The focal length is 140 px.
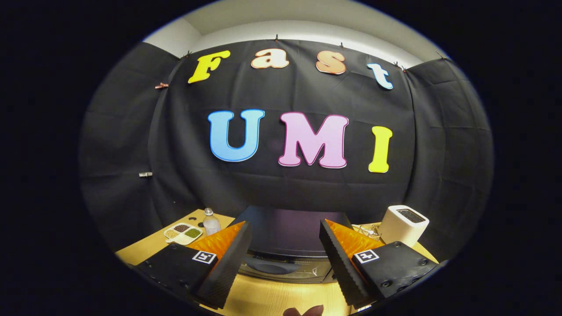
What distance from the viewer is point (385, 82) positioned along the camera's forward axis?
61.8cm

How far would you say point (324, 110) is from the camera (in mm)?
680

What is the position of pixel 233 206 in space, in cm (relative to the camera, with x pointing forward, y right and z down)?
(74.2, -28.8, 27.6)

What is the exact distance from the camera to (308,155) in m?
0.707

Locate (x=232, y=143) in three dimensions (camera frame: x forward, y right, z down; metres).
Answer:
(0.711, -0.277, -0.123)

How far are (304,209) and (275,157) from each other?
0.354m

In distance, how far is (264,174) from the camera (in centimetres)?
72.4

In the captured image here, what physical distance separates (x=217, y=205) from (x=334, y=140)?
76.5 centimetres

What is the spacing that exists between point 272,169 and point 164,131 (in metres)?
0.798

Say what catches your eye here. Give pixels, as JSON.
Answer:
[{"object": "wooden table", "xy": [145, 248]}]

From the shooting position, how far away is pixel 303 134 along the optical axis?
27.42 inches

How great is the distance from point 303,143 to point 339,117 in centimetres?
25.4

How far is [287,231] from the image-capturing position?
0.304 metres

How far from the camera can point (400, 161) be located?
693mm

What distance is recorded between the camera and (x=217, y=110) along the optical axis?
0.693 metres
